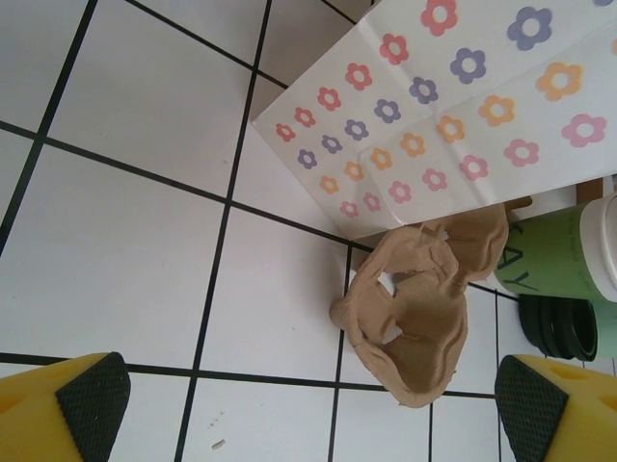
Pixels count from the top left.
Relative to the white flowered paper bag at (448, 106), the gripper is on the left.
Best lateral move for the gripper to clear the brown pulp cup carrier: left.
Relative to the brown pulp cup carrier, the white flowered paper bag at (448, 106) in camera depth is closer.
